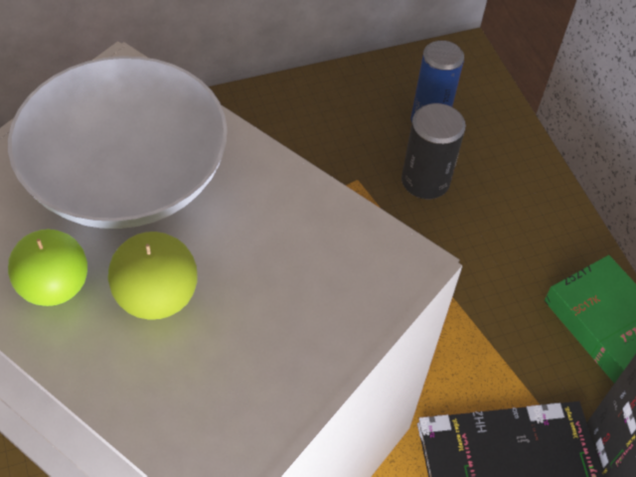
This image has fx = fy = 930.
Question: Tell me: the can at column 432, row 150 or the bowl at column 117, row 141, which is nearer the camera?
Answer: The bowl

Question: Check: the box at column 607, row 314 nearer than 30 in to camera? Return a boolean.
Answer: False

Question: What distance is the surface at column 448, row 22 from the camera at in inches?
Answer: 56.1 in

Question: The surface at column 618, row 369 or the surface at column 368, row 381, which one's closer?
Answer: The surface at column 368, row 381

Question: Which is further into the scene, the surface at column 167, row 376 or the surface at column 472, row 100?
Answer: The surface at column 472, row 100

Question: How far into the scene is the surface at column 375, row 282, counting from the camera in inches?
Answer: 29.9 in

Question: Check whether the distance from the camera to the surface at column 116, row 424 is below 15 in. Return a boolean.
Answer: False

